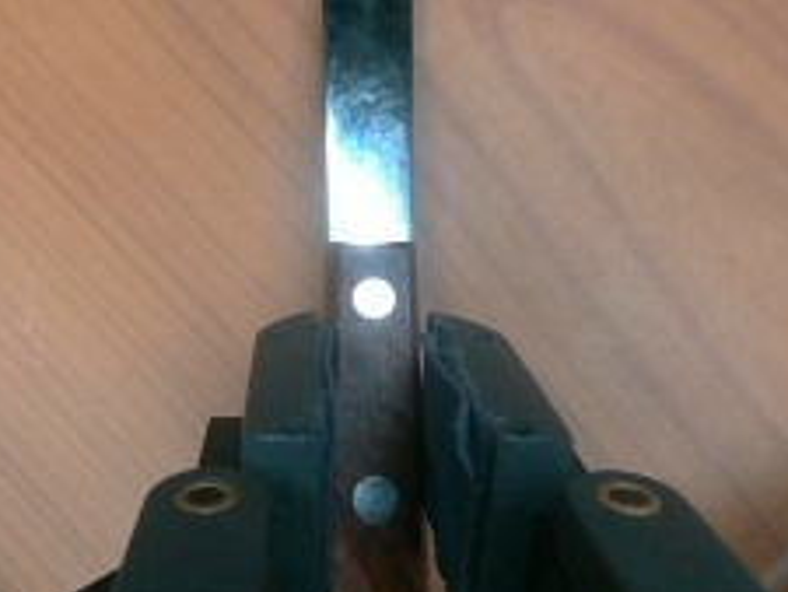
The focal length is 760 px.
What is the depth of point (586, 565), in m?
0.065
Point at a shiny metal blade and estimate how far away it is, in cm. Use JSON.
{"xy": [362, 145], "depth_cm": 9.9}
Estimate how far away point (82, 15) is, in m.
0.134
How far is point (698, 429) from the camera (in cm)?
12.0
